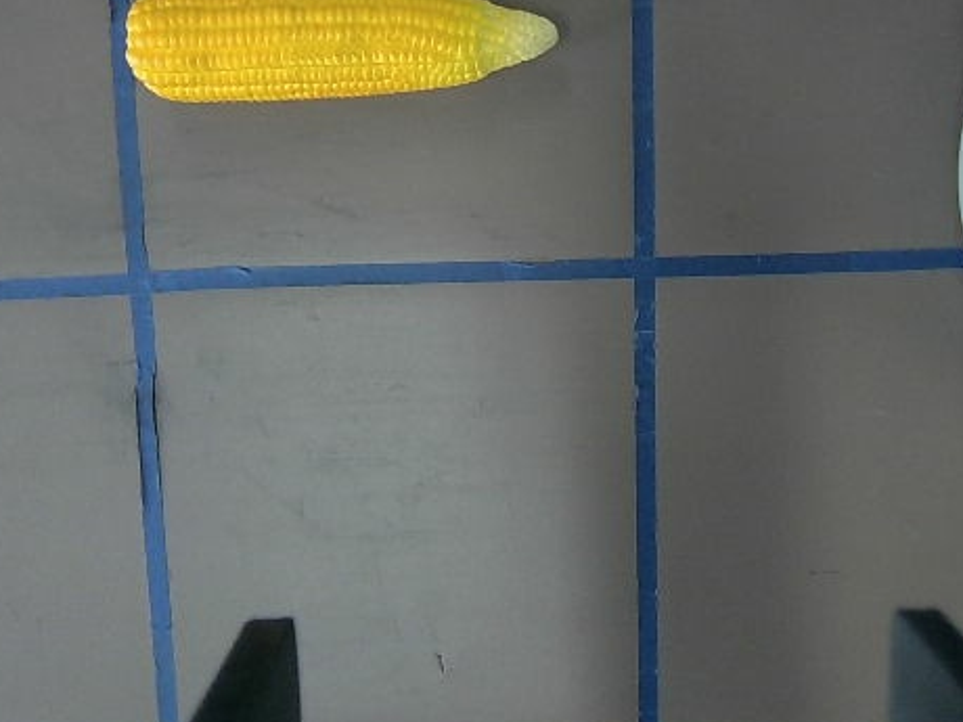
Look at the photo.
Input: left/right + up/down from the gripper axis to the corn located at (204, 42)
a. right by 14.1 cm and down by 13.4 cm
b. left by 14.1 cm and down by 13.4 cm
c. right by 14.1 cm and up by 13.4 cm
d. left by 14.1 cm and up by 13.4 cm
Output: d
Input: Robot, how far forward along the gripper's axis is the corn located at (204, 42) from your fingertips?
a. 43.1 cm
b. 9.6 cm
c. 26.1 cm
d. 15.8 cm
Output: c
